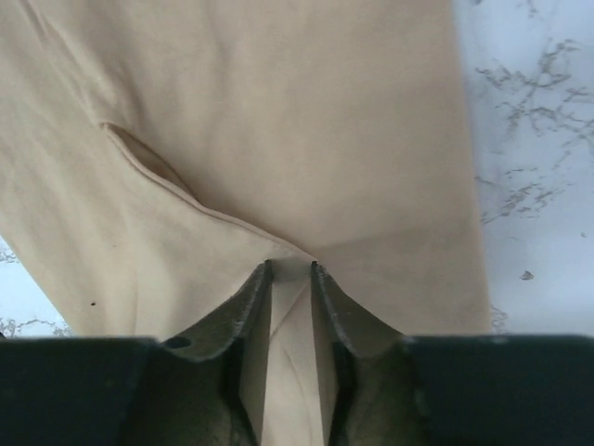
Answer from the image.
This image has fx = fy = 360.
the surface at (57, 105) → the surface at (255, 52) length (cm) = 9
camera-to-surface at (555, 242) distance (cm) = 15
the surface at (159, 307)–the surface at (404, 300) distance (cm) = 12
